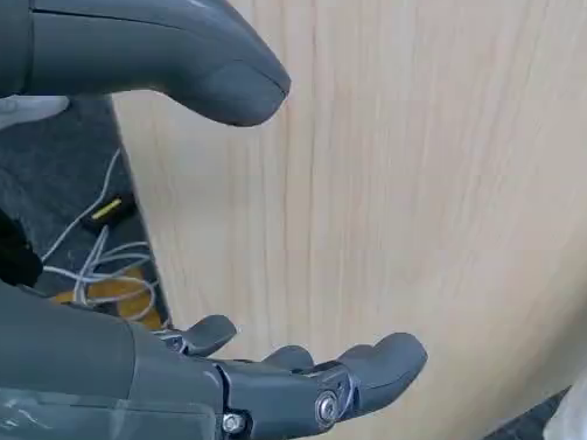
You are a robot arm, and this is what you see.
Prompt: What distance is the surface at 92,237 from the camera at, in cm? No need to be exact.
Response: 104 centimetres

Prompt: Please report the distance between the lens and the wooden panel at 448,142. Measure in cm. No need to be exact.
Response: 29 centimetres

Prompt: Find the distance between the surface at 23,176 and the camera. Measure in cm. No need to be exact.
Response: 116 centimetres

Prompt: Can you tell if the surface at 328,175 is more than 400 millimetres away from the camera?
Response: No

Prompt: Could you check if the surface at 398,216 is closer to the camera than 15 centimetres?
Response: No

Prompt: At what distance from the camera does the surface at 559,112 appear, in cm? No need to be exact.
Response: 31 centimetres

